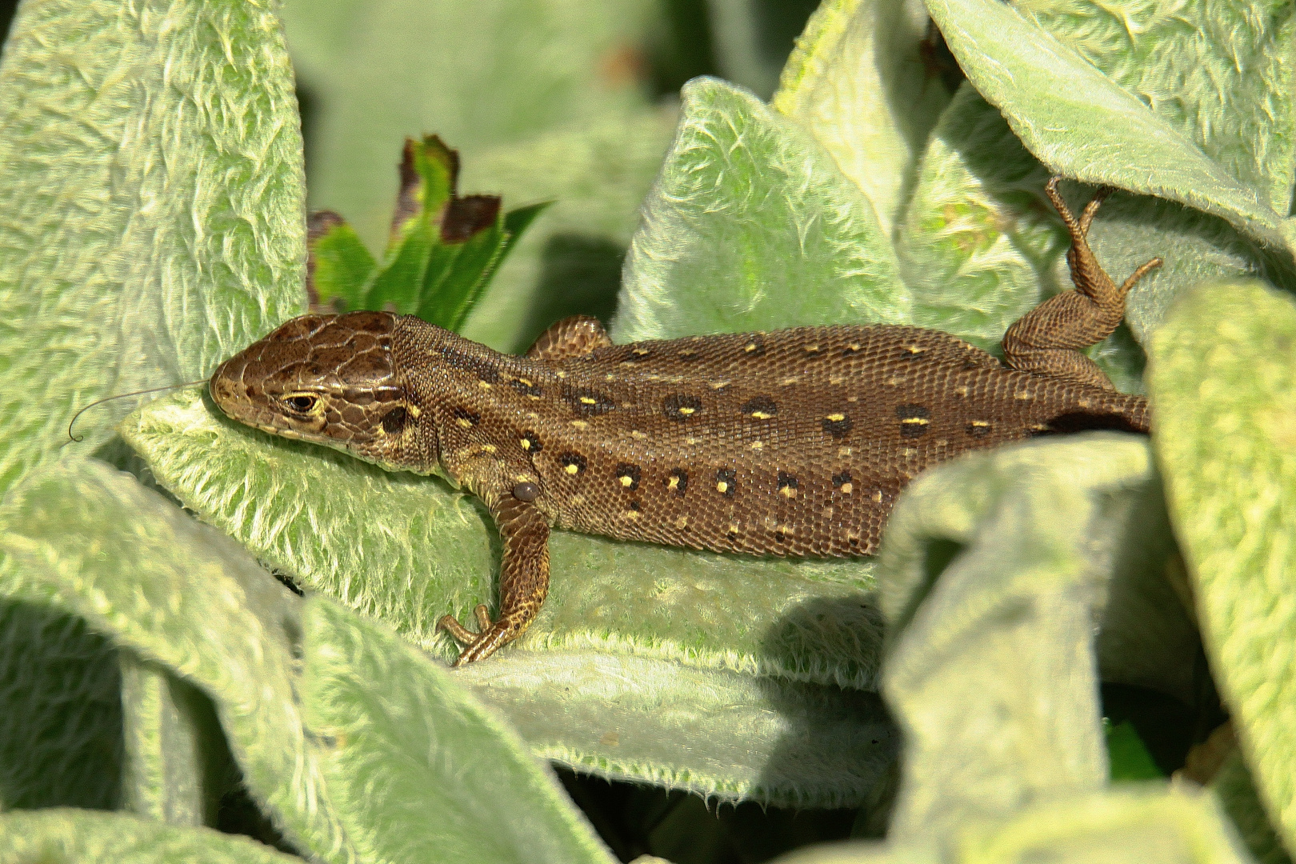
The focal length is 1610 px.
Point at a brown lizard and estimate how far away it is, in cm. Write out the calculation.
Pixel: (683, 424)
Opposite edges: (236, 418), (1143, 398)
Apparent size = sqrt((1143 - 236)^2 + (418 - 398)^2) = 907 px
True size: about 8.0 cm
Distance from the camera = focal length * true size / apparent size = 1610 * 8.0 / 907 = 14.2 cm
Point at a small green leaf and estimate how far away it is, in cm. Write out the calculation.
Pixel: (752, 231)
Opposite edges: (646, 202), (897, 275)
Apparent size = sqrt((897 - 646)^2 + (275 - 202)^2) = 261 px
True size: about 2.0 cm
Distance from the camera = focal length * true size / apparent size = 1610 * 2.0 / 261 = 12.3 cm
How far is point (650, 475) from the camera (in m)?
0.144
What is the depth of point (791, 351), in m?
0.141
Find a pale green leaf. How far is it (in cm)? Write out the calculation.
Pixel: (585, 602)
Opposite edges: (123, 430), (870, 684)
Apparent size = sqrt((870 - 123)^2 + (684 - 430)^2) = 789 px
True size: about 5.6 cm
Distance from the camera = focal length * true size / apparent size = 1610 * 5.6 / 789 = 11.4 cm
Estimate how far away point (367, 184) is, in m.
0.158
